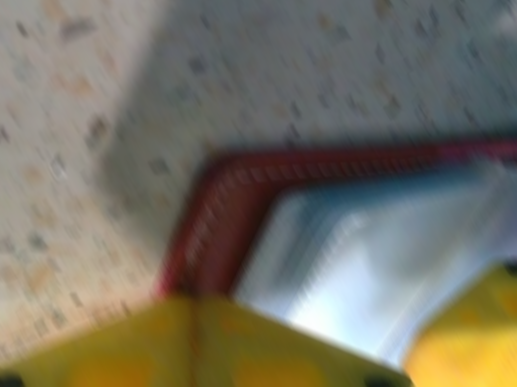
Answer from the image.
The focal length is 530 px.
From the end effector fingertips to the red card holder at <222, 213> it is 2.5 centimetres.
